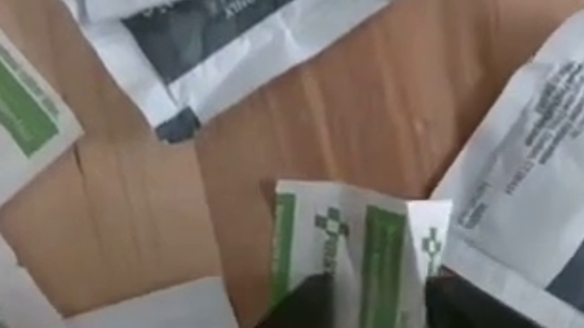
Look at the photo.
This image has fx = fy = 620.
Operator: depth from camera for the point at (210, 14)
Robot: 9.5 centimetres
Operator: distance from the point at (499, 231) to the green-and-white bandage strip at (375, 262)?
Robot: 2.1 centimetres
Operator: Let me check the distance from the point at (567, 237) to the point at (170, 199).
Robot: 6.5 centimetres
Operator: What's the spatial distance between the point at (210, 14) and the point at (54, 61)?
Robot: 2.5 centimetres
Operator: Give me the range from the camera to the green-and-white bandage strip at (375, 262).
Robot: 10.1 centimetres
Operator: What's the 3D distance the point at (210, 121) to the point at (529, 12)?
Robot: 5.2 centimetres
Operator: camera to the point at (567, 237) distance pls
Robot: 9.9 centimetres
